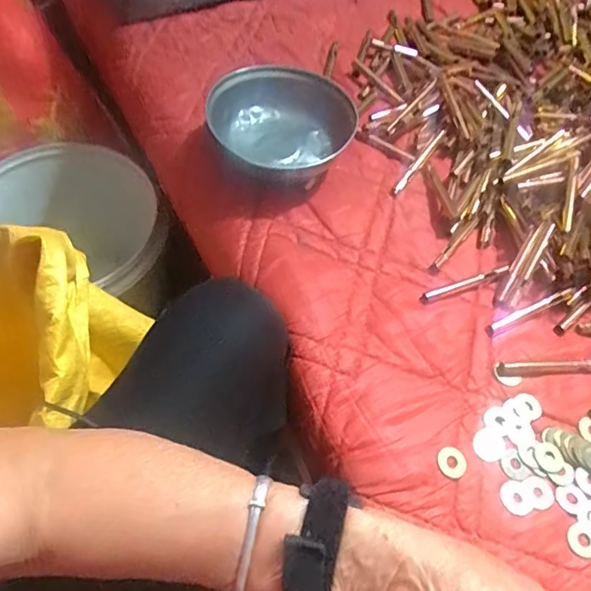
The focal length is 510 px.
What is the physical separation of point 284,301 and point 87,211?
579 millimetres

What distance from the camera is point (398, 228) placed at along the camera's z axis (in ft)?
1.612

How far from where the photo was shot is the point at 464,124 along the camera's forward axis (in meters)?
0.541

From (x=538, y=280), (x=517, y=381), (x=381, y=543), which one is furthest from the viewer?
(x=538, y=280)

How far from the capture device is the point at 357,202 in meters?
0.498

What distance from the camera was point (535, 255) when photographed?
46.5 centimetres

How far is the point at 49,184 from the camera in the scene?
803 mm

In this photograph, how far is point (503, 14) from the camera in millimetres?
682

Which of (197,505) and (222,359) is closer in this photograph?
(197,505)

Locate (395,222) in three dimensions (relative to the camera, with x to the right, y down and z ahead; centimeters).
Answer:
(9.6, -7.1, 49.5)

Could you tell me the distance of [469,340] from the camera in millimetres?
438

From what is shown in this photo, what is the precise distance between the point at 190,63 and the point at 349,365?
40.8 cm

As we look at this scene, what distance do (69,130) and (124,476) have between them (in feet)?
2.328

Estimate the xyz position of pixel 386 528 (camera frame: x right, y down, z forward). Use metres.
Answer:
(0.047, 0.120, 0.265)

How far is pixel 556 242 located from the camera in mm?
469

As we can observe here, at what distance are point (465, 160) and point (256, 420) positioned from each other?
338 millimetres

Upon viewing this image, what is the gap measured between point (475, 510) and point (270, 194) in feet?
1.024

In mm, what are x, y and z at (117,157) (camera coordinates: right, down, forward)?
(-285, -221, 824)

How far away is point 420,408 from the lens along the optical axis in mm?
396

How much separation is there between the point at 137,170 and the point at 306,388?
58.8 cm

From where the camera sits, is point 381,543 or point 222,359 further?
point 222,359

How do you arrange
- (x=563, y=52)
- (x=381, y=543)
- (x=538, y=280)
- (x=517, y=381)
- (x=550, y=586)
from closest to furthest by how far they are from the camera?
(x=381, y=543) < (x=550, y=586) < (x=517, y=381) < (x=538, y=280) < (x=563, y=52)

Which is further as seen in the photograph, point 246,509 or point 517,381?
point 517,381
